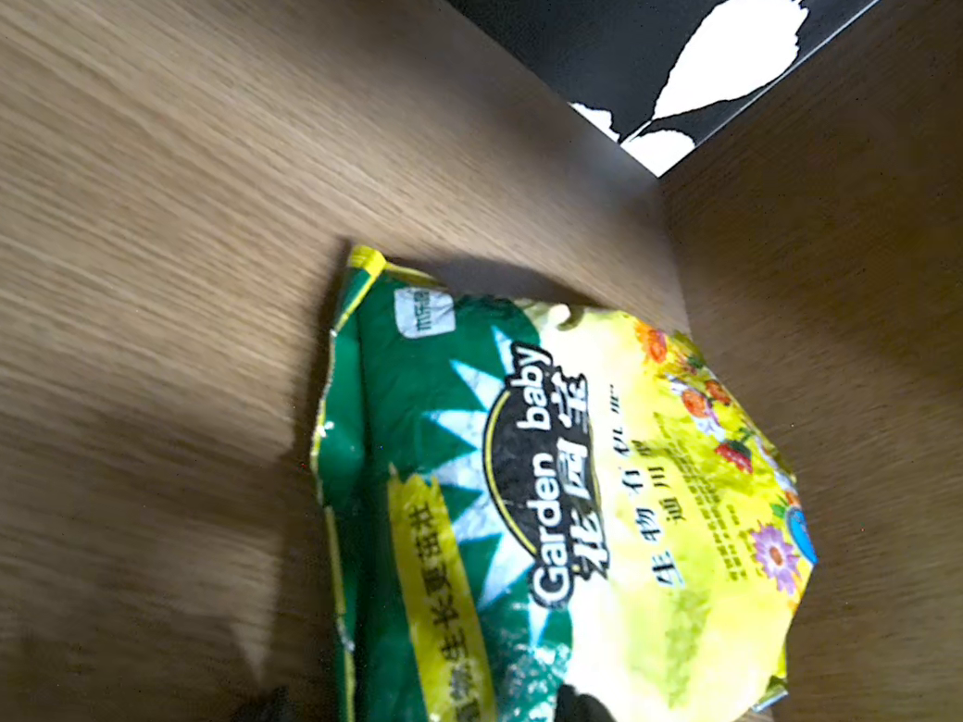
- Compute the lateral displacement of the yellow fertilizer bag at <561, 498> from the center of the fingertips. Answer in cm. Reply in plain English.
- With respect to the gripper tips, the lateral displacement of the yellow fertilizer bag at <561, 498> is 2.6 cm right.
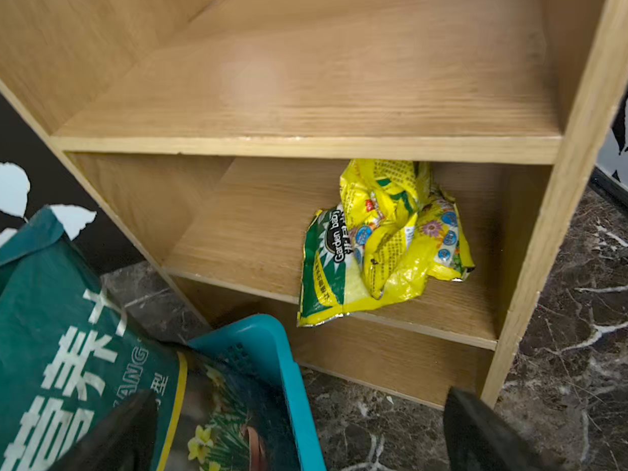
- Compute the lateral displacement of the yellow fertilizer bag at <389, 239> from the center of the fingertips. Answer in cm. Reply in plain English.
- With respect to the gripper tips, the lateral displacement of the yellow fertilizer bag at <389, 239> is 5.9 cm right.
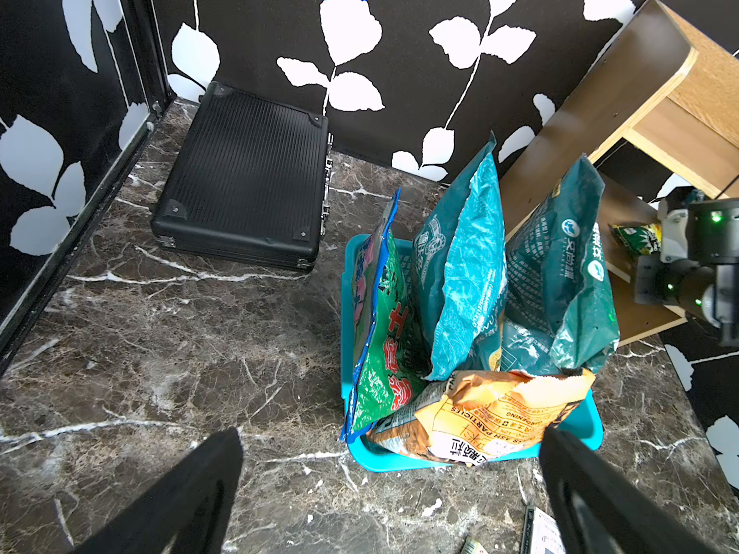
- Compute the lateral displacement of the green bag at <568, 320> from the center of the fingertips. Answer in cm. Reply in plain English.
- With respect to the gripper tips, the lateral displacement of the green bag at <568, 320> is 14.6 cm right.
